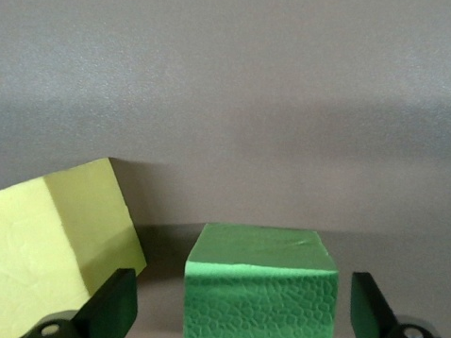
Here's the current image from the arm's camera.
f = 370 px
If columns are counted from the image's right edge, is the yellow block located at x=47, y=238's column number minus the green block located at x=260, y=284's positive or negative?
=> Positive.
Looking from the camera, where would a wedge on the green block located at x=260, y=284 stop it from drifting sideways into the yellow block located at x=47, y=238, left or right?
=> Left.
